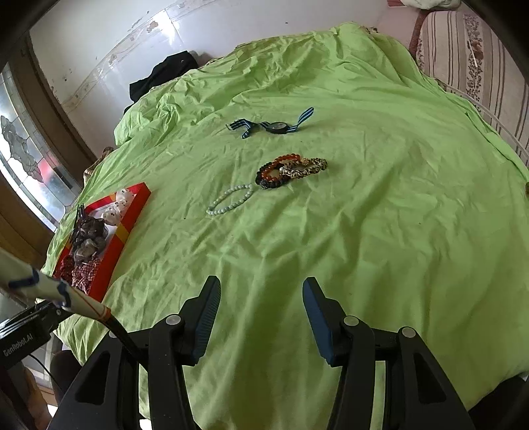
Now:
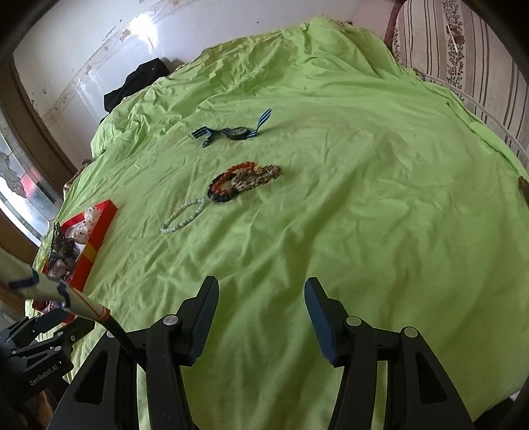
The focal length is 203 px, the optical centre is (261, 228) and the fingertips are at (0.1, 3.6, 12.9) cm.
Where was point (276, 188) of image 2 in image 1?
[323, 179]
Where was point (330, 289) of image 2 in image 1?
[380, 266]
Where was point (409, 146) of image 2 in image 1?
[435, 151]
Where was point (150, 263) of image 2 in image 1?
[198, 243]
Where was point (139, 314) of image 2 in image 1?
[188, 292]
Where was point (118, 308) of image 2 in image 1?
[161, 286]
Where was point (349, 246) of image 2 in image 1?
[392, 230]
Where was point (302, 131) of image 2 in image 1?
[340, 130]
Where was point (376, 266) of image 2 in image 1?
[416, 246]
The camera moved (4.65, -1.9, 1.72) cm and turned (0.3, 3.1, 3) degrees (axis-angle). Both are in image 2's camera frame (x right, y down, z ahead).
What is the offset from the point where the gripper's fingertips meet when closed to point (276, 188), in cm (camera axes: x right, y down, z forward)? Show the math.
Same point in image 1: (323, 179)
Lens distortion: too large to triangulate
Depth ≈ 23.3 cm
Right of the camera = (x - centre x) * depth / focal length = (276 - 261) * 23.3 / 203 = 1.7 cm
Down from the camera = (y - centre y) * depth / focal length = (188 - 228) * 23.3 / 203 = -4.6 cm
Offset = (right, down, depth) - fingertips = (1.7, -4.6, 23.3) - (0.1, 3.6, 12.9) = (1.6, -8.2, 10.4) cm
Would the fingertips close on that exact spot? no
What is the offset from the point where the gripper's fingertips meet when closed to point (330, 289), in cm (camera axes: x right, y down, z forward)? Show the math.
Same point in image 1: (380, 266)
Lens distortion: too large to triangulate
Depth ≈ 14.1 cm
Right of the camera ≈ 5.2 cm
Down from the camera ≈ 4.6 cm
Offset = (right, down, depth) - fingertips = (5.2, 4.6, 14.1) - (0.1, 3.6, 12.9) = (5.1, 1.0, 1.2) cm
Would the fingertips close on that exact spot? no
